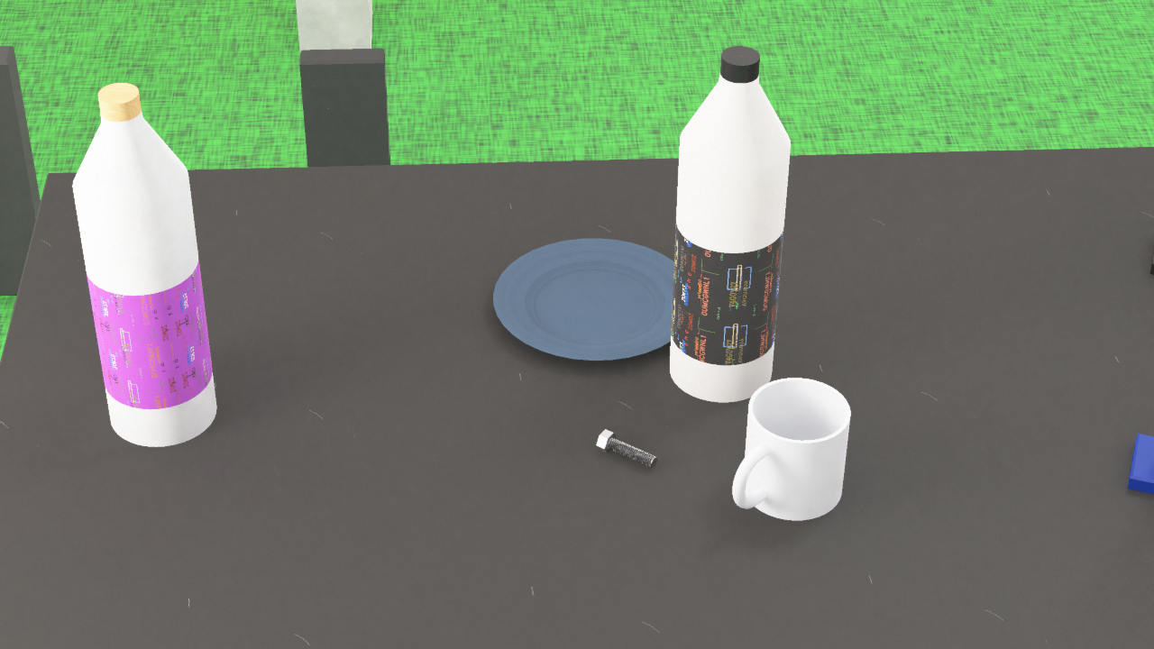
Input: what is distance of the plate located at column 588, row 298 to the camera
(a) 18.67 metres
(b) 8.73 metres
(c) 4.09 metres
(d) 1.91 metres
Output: (d) 1.91 metres
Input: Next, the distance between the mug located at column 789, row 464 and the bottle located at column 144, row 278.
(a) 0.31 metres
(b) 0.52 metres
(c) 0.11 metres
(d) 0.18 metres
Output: (b) 0.52 metres
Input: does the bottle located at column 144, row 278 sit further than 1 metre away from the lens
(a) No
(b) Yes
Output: (b) Yes
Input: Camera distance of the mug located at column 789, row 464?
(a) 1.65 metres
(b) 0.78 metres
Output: (a) 1.65 metres
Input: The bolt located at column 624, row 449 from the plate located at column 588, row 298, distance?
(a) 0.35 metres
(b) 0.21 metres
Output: (b) 0.21 metres
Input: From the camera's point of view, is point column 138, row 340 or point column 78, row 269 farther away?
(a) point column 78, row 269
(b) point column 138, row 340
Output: (a) point column 78, row 269
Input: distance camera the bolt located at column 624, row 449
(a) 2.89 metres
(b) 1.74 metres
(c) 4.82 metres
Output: (b) 1.74 metres
